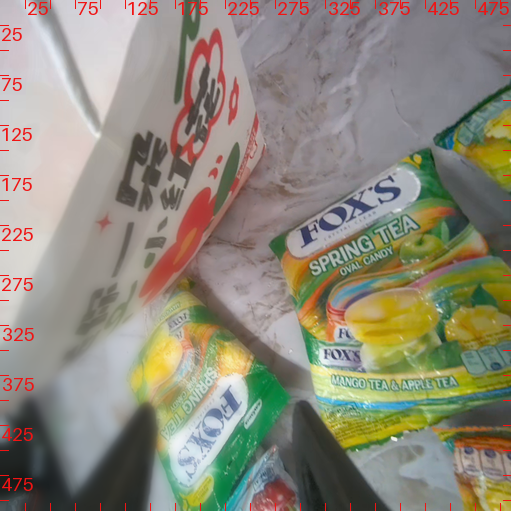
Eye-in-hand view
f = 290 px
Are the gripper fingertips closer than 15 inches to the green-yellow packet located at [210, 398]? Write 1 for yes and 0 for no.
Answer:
1
